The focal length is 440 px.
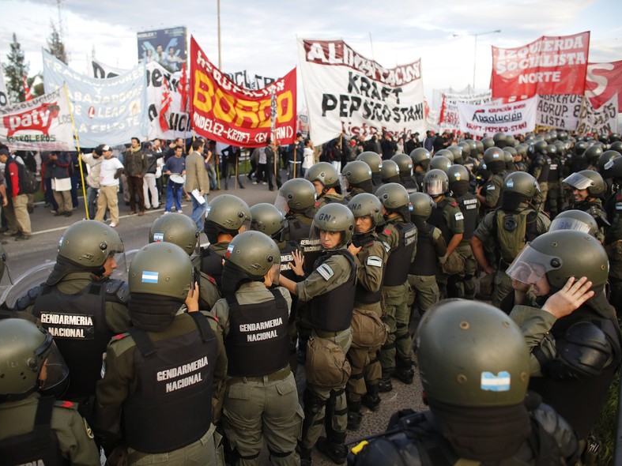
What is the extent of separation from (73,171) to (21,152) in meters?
5.58

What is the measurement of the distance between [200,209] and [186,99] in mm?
5930

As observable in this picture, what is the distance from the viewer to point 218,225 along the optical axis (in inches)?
177

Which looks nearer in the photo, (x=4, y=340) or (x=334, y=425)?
(x=4, y=340)

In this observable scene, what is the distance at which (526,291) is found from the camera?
10.1 feet

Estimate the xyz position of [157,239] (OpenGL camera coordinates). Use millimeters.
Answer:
(-1507, -66, -4330)

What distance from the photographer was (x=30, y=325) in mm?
2373

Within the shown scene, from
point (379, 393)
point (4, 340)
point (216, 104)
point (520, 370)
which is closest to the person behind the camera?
point (520, 370)

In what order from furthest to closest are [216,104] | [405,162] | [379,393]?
[216,104] → [405,162] → [379,393]

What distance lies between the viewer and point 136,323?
2550mm

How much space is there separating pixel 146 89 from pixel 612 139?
19.2 m

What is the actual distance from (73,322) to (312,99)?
848 centimetres

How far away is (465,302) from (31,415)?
2.21 m

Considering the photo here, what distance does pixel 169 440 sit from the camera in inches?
101

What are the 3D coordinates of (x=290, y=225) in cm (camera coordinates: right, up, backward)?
(-25, 9, -539)

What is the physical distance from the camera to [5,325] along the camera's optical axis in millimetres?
2288

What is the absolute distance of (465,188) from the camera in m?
7.50

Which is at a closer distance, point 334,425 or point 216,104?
point 334,425

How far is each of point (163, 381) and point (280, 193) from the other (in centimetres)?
364

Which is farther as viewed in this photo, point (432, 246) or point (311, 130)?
point (311, 130)

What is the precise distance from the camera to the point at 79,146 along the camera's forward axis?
11081mm

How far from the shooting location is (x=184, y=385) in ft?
8.44

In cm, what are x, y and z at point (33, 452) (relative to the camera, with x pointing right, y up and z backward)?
(-138, -109, -218)
